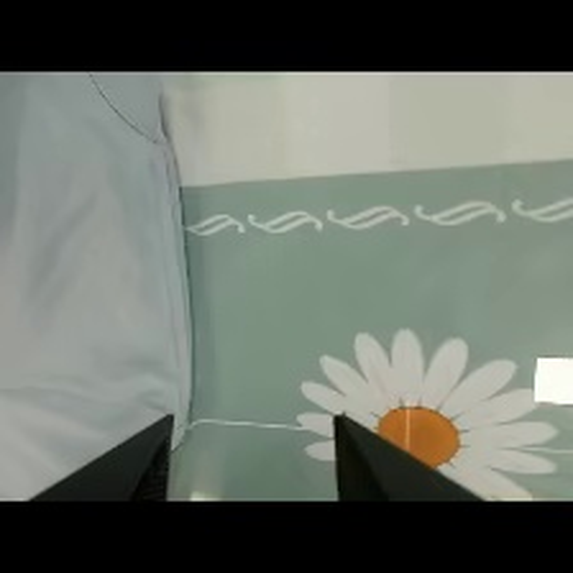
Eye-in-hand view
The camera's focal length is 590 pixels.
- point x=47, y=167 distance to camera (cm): 30
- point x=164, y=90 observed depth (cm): 26
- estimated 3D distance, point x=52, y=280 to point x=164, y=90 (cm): 14
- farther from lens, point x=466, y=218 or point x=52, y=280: point x=52, y=280
